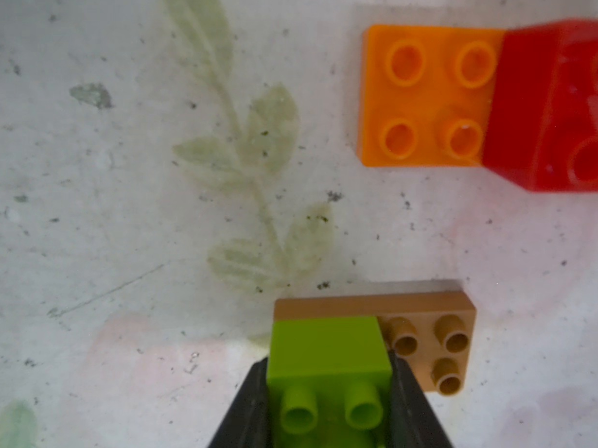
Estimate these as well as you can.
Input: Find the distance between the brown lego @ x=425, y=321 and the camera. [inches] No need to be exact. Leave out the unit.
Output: 4
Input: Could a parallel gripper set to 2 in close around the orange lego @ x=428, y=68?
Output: Yes
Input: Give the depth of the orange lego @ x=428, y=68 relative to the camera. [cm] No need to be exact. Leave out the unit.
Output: 8
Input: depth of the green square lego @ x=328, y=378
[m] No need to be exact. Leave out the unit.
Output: 0.08
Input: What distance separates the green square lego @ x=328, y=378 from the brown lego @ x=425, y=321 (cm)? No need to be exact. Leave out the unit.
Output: 4
